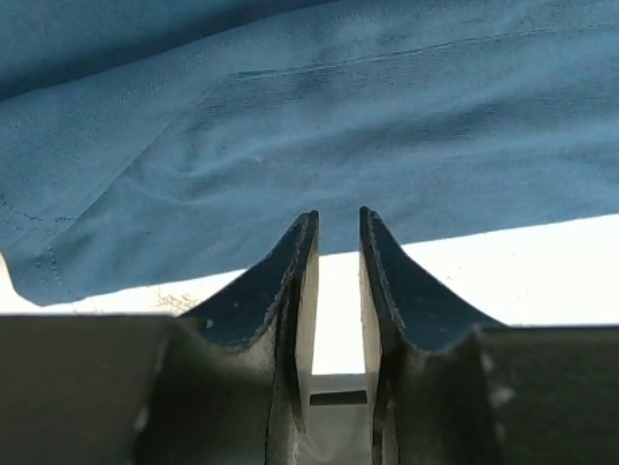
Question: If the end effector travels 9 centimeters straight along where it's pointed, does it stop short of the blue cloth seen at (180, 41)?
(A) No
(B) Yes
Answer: (A) No

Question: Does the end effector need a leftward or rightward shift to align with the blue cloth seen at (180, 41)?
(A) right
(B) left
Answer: (B) left

